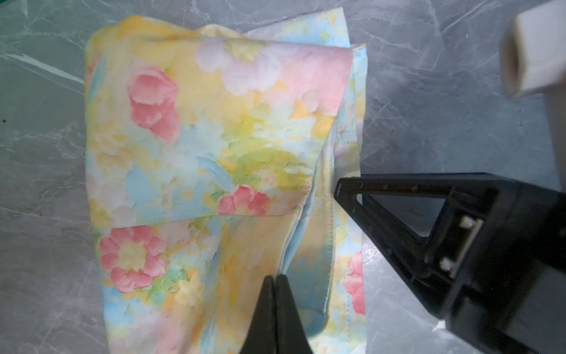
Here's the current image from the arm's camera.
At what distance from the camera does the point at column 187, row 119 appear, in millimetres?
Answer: 114 millimetres
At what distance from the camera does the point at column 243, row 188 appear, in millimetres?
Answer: 129 millimetres
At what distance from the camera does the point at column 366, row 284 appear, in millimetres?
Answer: 165 millimetres
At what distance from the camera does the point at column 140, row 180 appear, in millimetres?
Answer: 130 millimetres
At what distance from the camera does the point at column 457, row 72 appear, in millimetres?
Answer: 162 millimetres
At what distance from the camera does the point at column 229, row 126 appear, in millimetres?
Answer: 113 millimetres
